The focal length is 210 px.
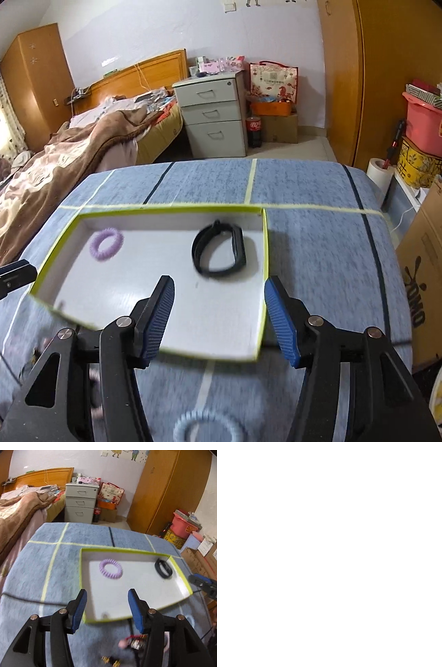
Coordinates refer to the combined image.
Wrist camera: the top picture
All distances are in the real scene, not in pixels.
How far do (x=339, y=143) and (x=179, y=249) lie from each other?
121.4 cm

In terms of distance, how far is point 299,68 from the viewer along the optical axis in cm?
118.3

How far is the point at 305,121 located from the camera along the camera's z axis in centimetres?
148.4

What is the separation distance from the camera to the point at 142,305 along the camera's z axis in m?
0.09

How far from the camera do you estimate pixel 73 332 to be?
5.9 centimetres

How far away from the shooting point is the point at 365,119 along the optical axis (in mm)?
670

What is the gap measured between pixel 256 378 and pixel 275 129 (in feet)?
5.06

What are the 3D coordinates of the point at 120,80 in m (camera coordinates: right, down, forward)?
(-0.910, -1.308, 1.435)

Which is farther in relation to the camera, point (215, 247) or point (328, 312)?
point (215, 247)

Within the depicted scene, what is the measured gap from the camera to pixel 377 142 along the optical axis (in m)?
0.71

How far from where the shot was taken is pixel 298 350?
62 mm

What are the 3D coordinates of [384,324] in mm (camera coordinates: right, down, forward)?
(149, 91, 128)

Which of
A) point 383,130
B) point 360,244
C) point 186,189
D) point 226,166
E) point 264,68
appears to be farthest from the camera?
point 264,68

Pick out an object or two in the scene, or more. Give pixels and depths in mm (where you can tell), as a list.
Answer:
- black wristband (219, 250): 222 mm
- light-blue spiral ring (208, 427)
- purple spiral ring (106, 245)

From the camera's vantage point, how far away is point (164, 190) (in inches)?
12.73

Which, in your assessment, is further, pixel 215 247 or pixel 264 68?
pixel 264 68

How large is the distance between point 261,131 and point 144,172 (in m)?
1.25

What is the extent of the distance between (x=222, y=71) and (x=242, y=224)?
141.7 centimetres
